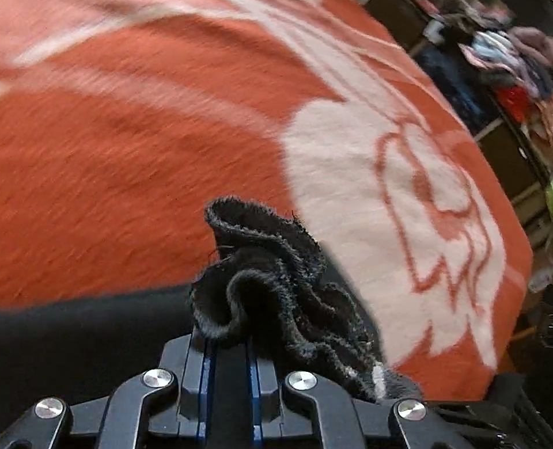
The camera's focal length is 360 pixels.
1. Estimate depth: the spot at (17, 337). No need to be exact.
125 millimeters, roughly.
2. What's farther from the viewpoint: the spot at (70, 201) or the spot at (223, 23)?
It's the spot at (223, 23).
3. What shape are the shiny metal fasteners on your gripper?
The shiny metal fasteners are round.
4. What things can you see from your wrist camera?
I can see my gripper's jaws, a crumpled dark cloth, a patterned blanket or similar fabric on a surface, and a pile of mixed items in the top right corner.
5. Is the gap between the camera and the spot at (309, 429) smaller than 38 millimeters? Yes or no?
No
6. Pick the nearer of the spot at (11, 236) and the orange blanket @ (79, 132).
The spot at (11, 236) is closest.
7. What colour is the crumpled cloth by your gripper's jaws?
Dark grey or black
